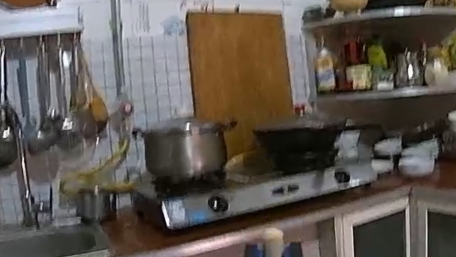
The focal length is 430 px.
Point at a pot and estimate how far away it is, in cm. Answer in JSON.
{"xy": [184, 148], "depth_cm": 118.0}
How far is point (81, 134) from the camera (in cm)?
131.5
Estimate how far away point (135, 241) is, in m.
1.019
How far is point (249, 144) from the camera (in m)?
1.641
